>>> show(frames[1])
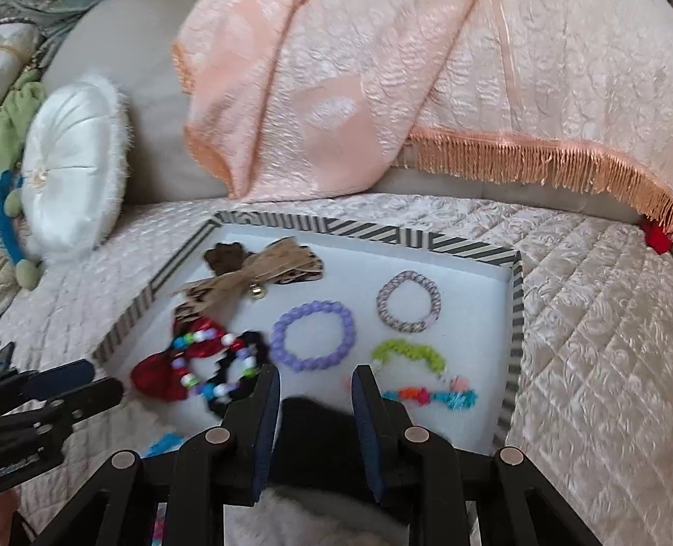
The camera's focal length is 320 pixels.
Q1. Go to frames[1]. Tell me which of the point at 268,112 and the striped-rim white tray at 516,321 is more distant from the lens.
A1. the point at 268,112

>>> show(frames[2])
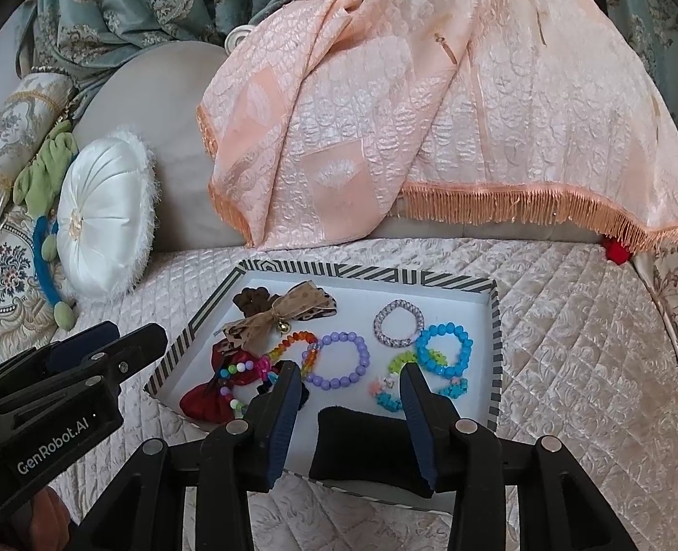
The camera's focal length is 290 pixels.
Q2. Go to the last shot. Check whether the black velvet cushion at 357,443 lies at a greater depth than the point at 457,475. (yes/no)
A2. yes

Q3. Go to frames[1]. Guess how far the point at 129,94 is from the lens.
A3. 16.5 in

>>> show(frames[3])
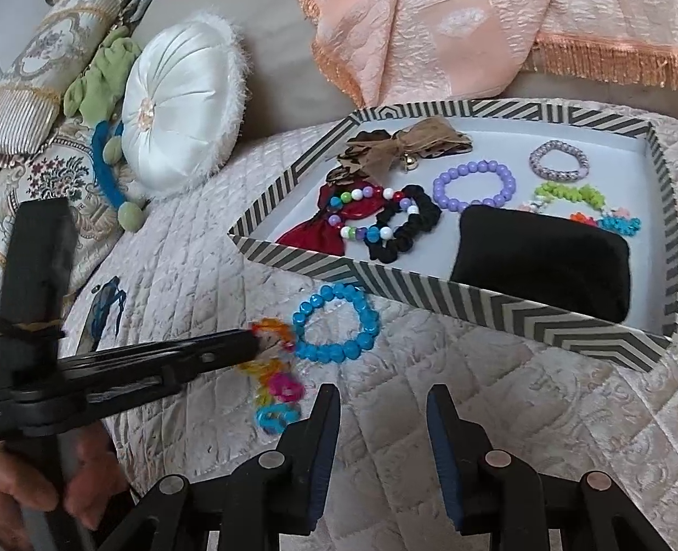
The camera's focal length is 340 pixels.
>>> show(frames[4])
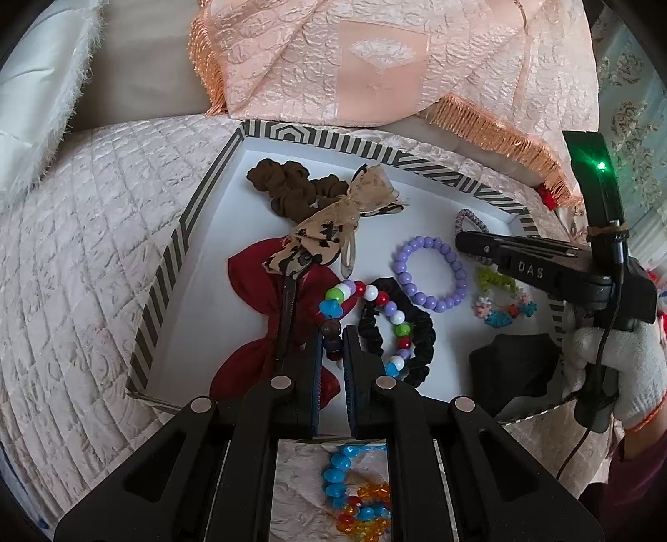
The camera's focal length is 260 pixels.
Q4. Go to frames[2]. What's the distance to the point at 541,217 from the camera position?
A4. 12.6 in

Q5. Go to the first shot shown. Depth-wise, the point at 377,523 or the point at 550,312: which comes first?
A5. the point at 377,523

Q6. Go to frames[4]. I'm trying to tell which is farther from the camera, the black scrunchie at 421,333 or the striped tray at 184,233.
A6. the black scrunchie

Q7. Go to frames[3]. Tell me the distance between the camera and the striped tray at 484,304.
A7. 6.1 in

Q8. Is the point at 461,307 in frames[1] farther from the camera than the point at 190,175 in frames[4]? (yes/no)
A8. yes

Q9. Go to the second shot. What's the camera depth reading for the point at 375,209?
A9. 15.4 in

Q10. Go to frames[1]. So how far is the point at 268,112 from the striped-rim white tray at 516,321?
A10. 14.3 in

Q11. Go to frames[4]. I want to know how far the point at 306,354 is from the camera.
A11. 3.8 in

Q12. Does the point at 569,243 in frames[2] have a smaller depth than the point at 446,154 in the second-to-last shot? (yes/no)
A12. no

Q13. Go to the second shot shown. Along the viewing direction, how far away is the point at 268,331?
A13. 11.9 in

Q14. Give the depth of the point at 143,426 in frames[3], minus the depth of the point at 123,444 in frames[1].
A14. 1.7 in

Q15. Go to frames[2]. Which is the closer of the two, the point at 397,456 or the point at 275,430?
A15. the point at 275,430

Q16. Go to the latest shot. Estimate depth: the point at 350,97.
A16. 10.1 in

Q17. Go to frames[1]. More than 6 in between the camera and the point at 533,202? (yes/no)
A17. yes

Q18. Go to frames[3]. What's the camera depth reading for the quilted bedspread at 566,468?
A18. 4.1 in

